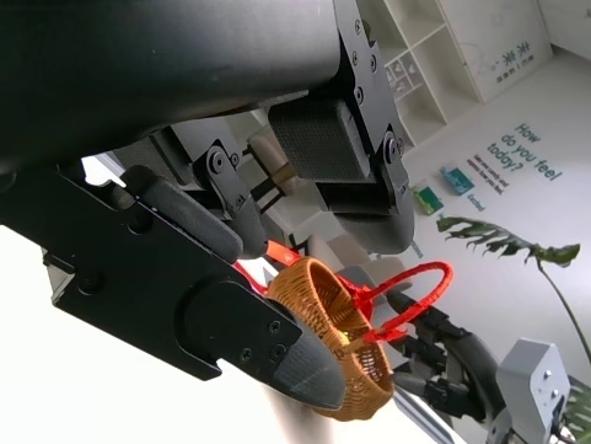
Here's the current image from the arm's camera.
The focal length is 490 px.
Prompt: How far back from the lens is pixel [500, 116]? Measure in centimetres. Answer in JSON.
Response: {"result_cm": 376.3}

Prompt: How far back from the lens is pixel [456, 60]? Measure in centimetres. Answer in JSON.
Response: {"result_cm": 388.9}

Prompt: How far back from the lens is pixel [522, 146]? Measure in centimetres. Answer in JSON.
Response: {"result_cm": 345.7}

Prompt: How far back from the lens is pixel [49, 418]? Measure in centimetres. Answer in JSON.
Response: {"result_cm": 27.9}

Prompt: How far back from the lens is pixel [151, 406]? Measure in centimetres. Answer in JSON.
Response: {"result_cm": 35.2}

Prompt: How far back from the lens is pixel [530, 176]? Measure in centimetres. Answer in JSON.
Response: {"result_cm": 327.5}

